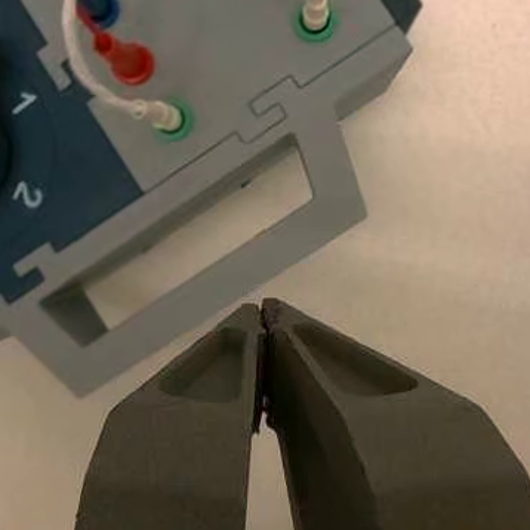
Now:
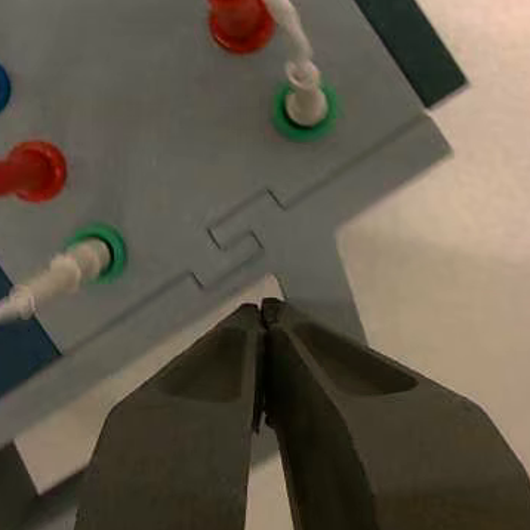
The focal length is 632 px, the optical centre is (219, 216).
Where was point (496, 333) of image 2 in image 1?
[466, 241]
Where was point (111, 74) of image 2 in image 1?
[187, 1]
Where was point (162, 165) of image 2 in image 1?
[219, 60]
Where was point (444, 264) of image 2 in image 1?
[424, 186]
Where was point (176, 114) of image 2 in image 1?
[230, 26]
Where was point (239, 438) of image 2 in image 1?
on the gripper
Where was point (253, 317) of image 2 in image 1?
on the gripper
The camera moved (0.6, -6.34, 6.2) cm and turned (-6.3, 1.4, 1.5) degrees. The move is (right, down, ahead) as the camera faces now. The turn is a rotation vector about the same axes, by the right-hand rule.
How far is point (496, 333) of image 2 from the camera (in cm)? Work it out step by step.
In image 1: (466, 241)
Lens distortion: small
With the camera's turn undone = (466, 241) rotated by (6.3, -1.4, -1.5) degrees = (449, 165)
Parallax in y = 165 - 333 = -168 px
Pixels from centre = 165 - 216 = -51 px
Depth = (focal length * move down - pixels from centre * move ahead) / parallax = (632 * (-6.34) - (-51) * 6.2) / (-168) = (-4006.88 - (-316.2)) / (-168) = -3690.68 / (-168) = 22.0 cm
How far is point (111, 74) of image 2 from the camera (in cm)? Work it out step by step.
In image 1: (187, 1)
Lens distortion: small
With the camera's turn undone = (187, 1) rotated by (6.3, -1.4, -1.5) degrees = (163, -79)
Parallax in y = -79 - 74 = -153 px
Pixels from centre = -79 - 216 = -295 px
Depth = (focal length * move down - pixels from centre * move ahead) / parallax = (632 * (-6.34) - (-295) * 6.2) / (-153) = (-4006.88 - (-1829)) / (-153) = -2177.88 / (-153) = 14.2 cm
